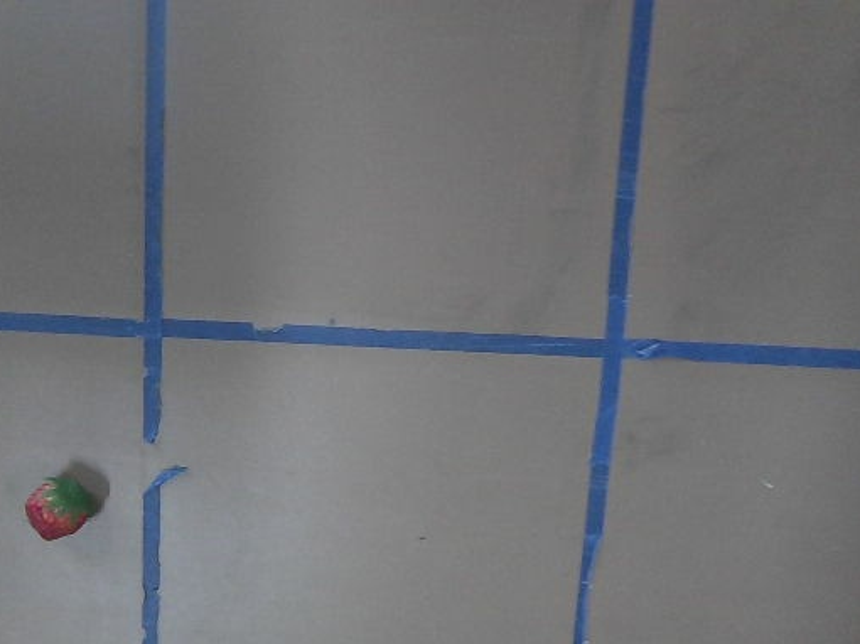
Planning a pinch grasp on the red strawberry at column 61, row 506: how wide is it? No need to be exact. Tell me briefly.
Probably around 3 cm.
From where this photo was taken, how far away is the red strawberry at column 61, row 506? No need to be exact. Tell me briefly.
Close to 41 cm.
